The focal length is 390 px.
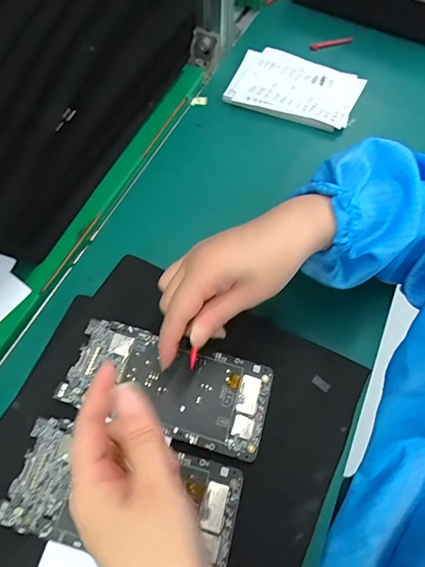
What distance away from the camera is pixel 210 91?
50.5cm

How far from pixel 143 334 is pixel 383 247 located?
0.646ft

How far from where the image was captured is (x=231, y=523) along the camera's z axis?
0.866 ft

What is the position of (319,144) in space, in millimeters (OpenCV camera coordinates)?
(135, -176, 489)

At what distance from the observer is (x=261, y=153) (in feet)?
1.651

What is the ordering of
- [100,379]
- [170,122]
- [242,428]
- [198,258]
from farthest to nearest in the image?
[170,122]
[242,428]
[198,258]
[100,379]

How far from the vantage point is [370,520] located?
0.297m

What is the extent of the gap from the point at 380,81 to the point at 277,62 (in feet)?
0.480

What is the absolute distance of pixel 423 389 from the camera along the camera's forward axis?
27.4 centimetres

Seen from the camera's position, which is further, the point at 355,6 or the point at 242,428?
the point at 355,6

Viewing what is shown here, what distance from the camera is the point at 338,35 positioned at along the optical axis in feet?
1.845

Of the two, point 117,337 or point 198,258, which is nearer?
point 198,258

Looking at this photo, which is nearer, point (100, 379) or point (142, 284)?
point (100, 379)

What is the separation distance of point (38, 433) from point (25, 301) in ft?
0.407

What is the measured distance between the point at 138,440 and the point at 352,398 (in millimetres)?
188

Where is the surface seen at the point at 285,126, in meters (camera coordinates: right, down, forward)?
(0.092, -0.198, 0.486)

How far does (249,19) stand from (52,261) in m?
0.494

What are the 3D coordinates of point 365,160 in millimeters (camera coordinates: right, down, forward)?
(116, -93, 292)

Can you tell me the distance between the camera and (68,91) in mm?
336

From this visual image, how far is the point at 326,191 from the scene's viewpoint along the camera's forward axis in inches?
10.81

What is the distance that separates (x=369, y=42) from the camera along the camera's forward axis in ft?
1.836

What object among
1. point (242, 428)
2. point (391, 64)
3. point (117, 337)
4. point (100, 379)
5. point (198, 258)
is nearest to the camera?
point (100, 379)

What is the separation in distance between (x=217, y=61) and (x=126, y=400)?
490mm
